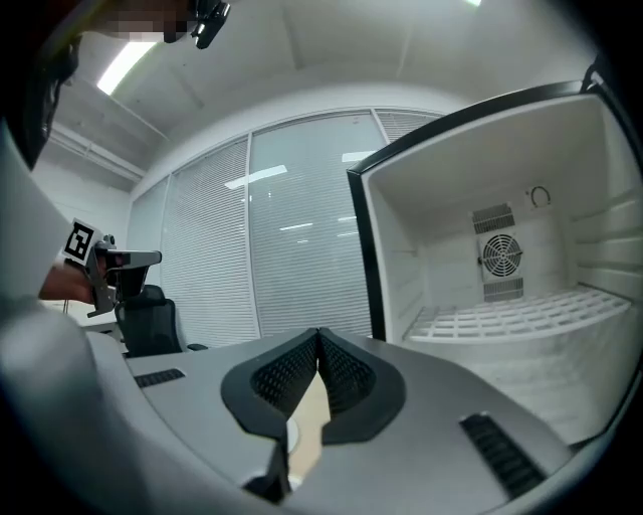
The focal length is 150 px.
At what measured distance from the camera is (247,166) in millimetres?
1049

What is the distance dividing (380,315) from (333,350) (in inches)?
4.90

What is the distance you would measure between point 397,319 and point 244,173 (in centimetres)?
134.4

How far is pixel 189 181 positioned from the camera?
3.724 ft

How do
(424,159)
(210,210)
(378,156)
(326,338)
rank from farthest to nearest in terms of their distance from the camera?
(210,210), (378,156), (424,159), (326,338)

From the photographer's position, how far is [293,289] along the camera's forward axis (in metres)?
0.920

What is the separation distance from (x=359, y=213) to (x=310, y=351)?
178 millimetres

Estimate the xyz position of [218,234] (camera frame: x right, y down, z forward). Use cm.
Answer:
(-77.2, -16.5, 101.8)

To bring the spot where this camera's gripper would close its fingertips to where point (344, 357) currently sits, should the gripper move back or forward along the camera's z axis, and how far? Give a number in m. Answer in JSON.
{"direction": "back", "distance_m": 0.031}

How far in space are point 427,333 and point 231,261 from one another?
44.22 inches

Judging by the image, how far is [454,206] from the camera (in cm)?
25.8

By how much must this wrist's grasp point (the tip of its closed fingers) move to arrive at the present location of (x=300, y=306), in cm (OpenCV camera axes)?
(-11.5, 25.3, 79.9)

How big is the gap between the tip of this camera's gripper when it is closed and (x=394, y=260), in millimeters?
155

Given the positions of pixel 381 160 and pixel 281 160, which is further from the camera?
pixel 281 160

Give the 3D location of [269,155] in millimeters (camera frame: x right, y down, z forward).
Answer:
(-403, -803, 1042)

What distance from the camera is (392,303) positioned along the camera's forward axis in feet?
0.588

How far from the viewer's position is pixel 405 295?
21.5cm

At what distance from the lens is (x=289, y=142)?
1.037m

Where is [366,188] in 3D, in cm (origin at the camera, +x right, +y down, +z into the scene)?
(6.3, -9.4, 19.6)

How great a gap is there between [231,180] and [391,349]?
141.6 cm

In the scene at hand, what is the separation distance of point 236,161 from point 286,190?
605 millimetres

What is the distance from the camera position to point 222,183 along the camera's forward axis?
1068 mm

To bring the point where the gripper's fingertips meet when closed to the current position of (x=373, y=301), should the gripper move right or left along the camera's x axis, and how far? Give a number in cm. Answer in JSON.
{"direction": "right", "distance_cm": 7.7}

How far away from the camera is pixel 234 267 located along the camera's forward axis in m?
0.975

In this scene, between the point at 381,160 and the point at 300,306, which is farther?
the point at 300,306

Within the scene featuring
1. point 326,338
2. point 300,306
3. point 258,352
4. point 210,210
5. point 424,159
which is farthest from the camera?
point 210,210

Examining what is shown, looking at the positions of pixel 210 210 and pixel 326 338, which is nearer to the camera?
pixel 326 338
